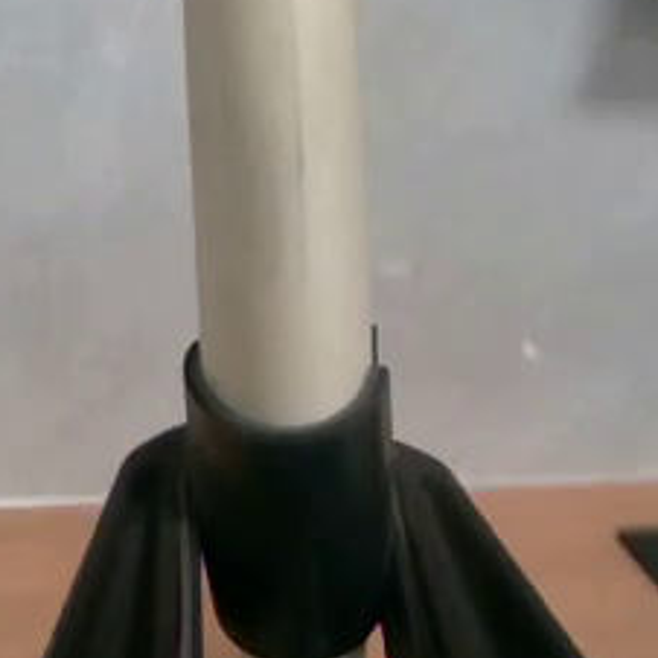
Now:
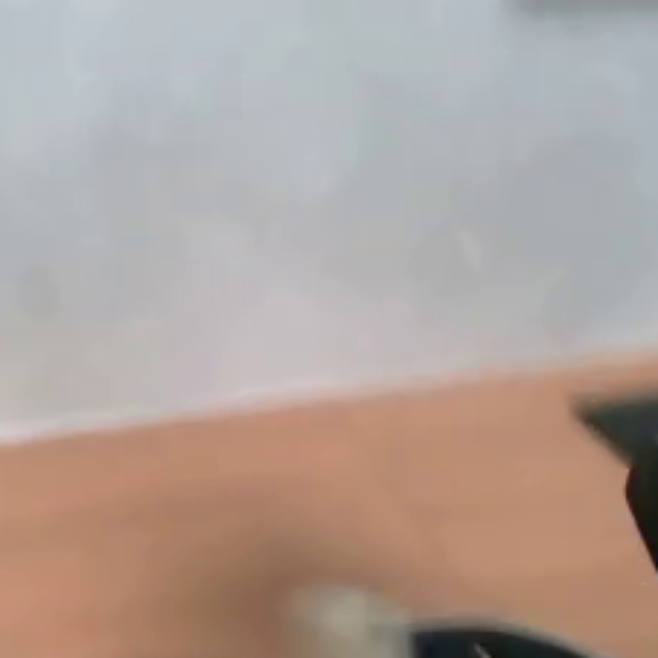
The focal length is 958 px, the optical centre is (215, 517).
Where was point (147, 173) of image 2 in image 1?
[167, 245]
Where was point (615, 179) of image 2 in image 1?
out of view
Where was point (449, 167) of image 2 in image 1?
[498, 263]
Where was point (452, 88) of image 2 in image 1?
[506, 179]
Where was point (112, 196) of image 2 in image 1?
[129, 266]
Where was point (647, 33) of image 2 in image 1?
out of view
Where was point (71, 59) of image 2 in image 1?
[93, 121]
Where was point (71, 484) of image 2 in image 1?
[58, 566]
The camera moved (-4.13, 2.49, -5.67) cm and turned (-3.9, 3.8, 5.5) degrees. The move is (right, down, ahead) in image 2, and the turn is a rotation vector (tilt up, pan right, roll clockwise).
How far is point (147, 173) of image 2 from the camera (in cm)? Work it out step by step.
In image 1: (167, 245)
Lens distortion: small
With the camera's turn undone = (167, 245) rotated by (3.9, -3.8, -5.5) degrees = (71, 180)
Parallax in x = 71 - 147 = -76 px
Pixels from centre = 71 - 215 = -144 px
Depth = (focal length · move right - pixels from centre · move ahead) / parallax = (958 · (-4.13) - (-144) · (-5.67)) / (-76) = (-3956.54 - 816.48) / (-76) = -4773.02 / (-76) = 62.8 cm
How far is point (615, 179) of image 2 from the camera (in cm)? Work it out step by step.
In image 1: out of view, so can't triangulate
Depth ≈ 71.0 cm
